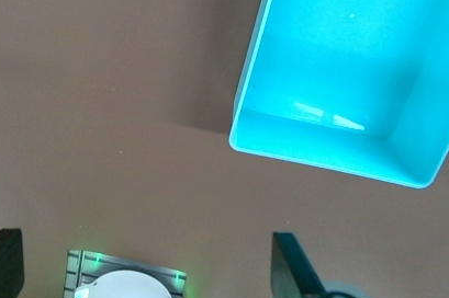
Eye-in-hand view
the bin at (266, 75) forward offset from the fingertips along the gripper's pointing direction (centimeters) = 39.9
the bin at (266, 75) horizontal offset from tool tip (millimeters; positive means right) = 128
